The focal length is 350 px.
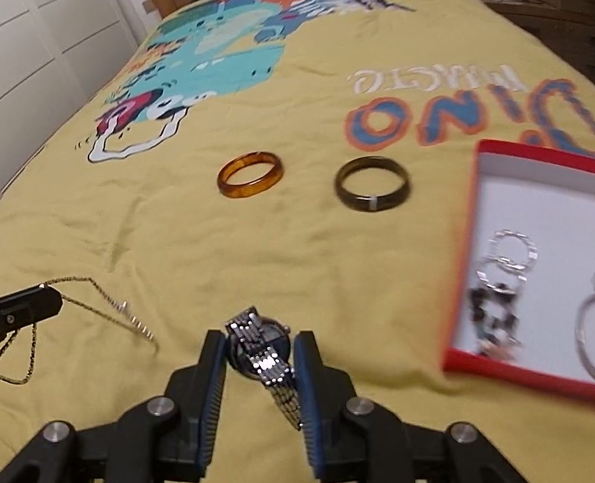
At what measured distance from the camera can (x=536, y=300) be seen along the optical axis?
0.214 metres

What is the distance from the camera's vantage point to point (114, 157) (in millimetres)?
551

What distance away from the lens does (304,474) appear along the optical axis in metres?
0.176

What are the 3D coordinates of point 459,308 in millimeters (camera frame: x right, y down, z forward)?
(111, 44, 217)

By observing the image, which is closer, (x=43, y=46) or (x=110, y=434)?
(x=110, y=434)

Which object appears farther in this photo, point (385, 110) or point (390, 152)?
point (385, 110)

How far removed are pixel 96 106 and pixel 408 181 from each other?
1.001m

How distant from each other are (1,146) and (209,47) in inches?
36.20

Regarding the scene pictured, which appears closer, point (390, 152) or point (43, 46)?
point (390, 152)

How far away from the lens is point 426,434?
0.231 feet

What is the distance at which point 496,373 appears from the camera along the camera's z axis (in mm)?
178

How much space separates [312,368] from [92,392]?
26.1cm

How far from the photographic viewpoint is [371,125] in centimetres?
39.8

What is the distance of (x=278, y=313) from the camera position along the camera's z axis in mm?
259

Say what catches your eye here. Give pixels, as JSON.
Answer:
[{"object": "silver metal-band watch", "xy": [259, 349]}, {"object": "chain", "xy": [106, 312]}, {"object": "dark bangle", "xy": [372, 190]}, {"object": "amber bangle", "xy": [250, 175]}, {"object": "red box", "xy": [566, 377]}]

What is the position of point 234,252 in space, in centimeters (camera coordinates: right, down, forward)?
(-5.7, 1.0, 31.6)

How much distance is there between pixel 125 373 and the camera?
0.255 m

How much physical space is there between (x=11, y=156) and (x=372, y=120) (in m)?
1.384
